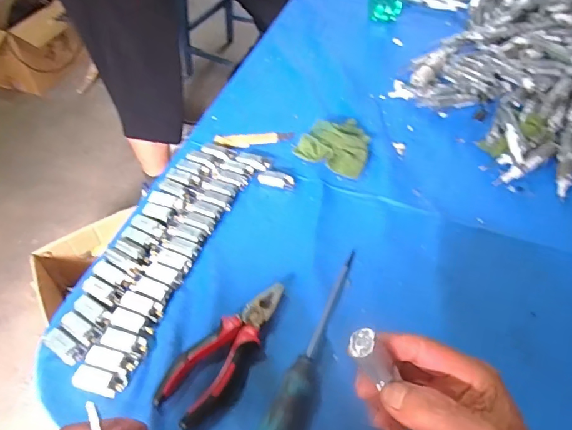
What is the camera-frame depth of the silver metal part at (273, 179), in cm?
59.2
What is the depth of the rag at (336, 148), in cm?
61.8
